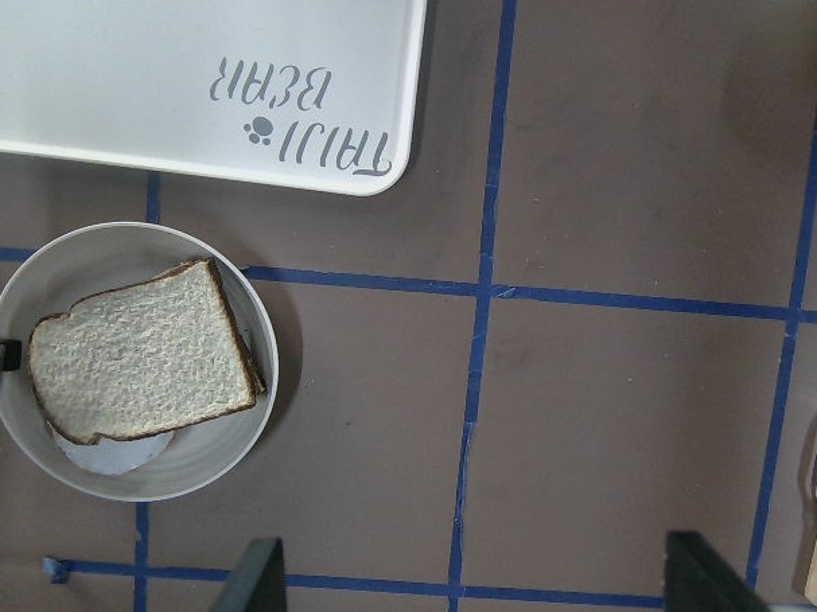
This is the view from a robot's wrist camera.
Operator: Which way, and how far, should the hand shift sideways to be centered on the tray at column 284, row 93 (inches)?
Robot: 4.4 in left
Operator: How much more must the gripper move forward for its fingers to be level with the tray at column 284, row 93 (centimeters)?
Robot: ~30.6 cm
